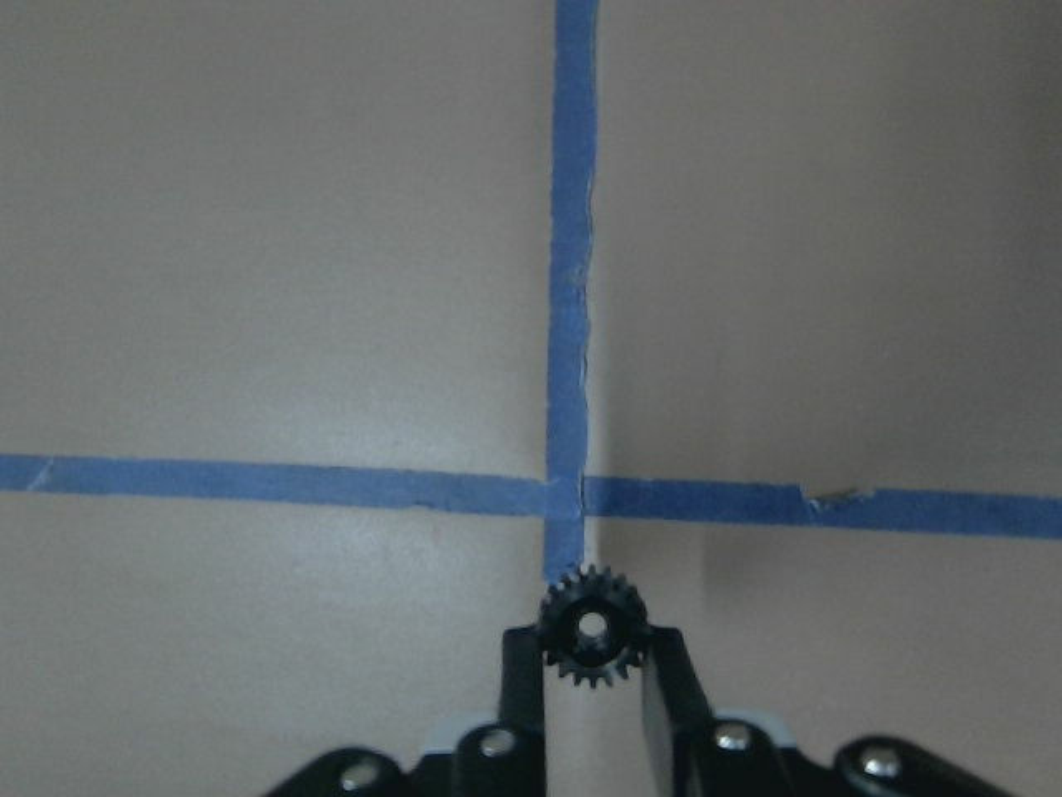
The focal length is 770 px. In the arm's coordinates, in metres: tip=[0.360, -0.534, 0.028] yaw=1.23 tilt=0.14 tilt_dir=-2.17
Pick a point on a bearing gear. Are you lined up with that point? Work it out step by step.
Bearing gear: at (586, 633)
Where the gripper would land: (591, 676)
Offset right in the image ≈ 0.000 m
Offset up in the image ≈ 0.009 m
Image right, in the arm's axes = (cos(yaw), sin(yaw)) = (cos(1.23), sin(1.23)) = (0.334, 0.942)
Image up, in the arm's axes = (-sin(yaw), cos(yaw)) = (-0.942, 0.334)
Move = offset right × image right + offset up × image up = 0.000 × (0.334, 0.942) + 0.009 × (-0.942, 0.334) = (-0.008, 0.003) m
Target = tip + move = (0.360, -0.534) + (-0.008, 0.003) = (0.352, -0.531) m
Distance to move = √((-0.008)² + 0.003²) = 0.009 m
Lined up (within 0.02 m)? 0.009 < 0.02, so yes
